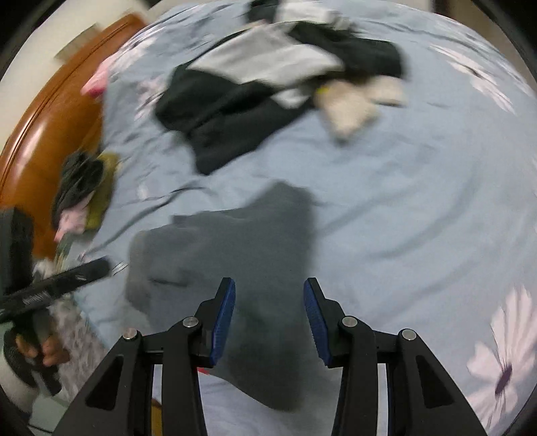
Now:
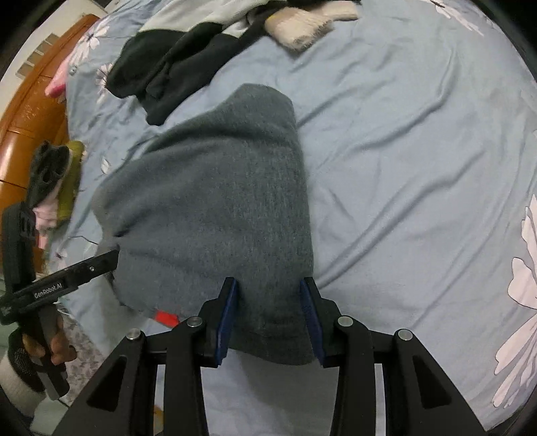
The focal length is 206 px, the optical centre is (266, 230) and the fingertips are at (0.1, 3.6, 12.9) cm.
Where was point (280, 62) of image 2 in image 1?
[325, 147]
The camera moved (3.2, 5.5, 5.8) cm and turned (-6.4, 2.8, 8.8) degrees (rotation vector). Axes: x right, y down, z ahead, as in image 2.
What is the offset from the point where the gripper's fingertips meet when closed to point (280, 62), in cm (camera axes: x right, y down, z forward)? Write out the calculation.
Match in image 1: (325, 147)
Lens distortion: too large to triangulate
Depth ≈ 18.9 cm
Right of the camera ≈ 1.7 cm
Down from the camera ≈ -20.5 cm
Offset = (right, down, depth) − fingertips = (1.7, -20.5, 18.9) − (0.1, 3.6, 12.9) = (1.6, -24.1, 6.0) cm
Would the fingertips close on that exact spot? no
